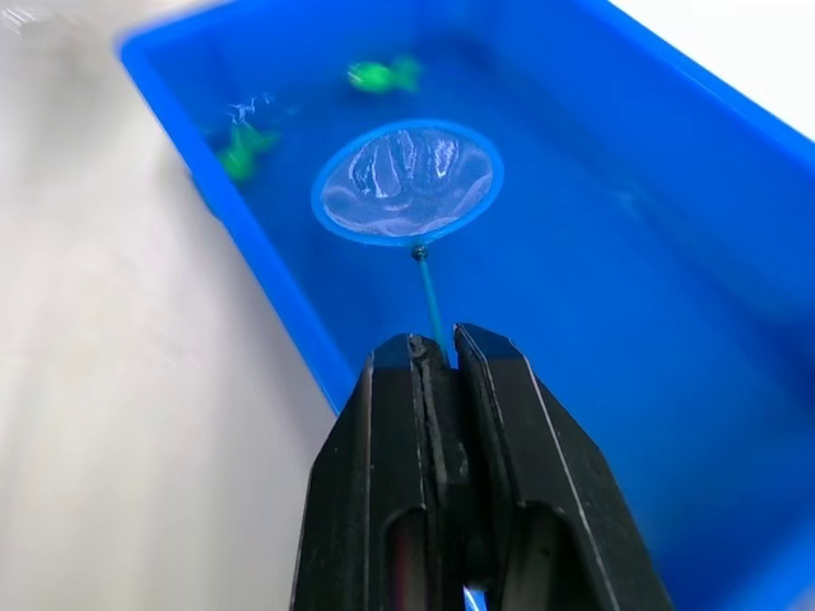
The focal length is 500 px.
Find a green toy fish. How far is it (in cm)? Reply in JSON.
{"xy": [372, 77], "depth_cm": 26.1}
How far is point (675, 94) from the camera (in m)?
0.193
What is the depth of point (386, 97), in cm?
26.8
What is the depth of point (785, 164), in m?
0.170
